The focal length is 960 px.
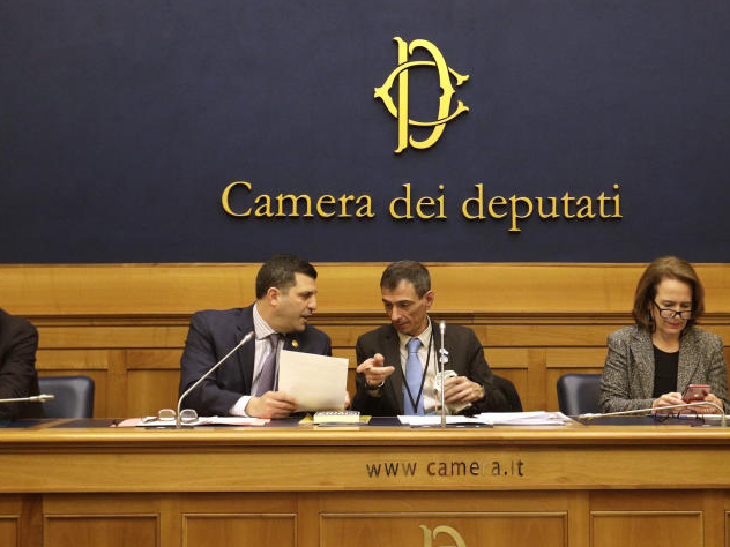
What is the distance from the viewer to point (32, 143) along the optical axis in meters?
5.25

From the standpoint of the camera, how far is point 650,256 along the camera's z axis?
5.19m

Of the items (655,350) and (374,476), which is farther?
(655,350)

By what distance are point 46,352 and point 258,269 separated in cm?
119

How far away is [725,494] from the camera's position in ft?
10.1

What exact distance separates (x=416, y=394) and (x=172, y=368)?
1597 millimetres

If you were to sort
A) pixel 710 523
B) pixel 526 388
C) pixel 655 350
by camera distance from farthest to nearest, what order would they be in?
pixel 526 388 → pixel 655 350 → pixel 710 523

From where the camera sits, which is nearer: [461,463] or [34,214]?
[461,463]

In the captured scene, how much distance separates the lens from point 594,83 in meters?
5.21

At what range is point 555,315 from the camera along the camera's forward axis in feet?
16.8

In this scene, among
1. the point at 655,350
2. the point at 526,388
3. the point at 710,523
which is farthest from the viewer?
the point at 526,388

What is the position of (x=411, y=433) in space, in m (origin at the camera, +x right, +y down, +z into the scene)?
(0.15, 0.52, 3.13)

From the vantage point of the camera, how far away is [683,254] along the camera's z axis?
17.0 ft

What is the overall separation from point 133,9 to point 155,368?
1933 millimetres

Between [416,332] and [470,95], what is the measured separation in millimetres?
1649

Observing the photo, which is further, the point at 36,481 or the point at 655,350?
the point at 655,350

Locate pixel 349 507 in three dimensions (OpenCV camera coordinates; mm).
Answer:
(-49, 752, 3101)

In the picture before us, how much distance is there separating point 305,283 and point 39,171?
1.94 metres

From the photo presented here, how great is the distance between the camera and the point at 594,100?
521 centimetres

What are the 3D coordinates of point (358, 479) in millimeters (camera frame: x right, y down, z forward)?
(-20, 662, 3092)

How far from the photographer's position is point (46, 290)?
519 centimetres

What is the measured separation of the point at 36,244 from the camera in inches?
206

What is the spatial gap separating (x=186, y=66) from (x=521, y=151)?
187 cm
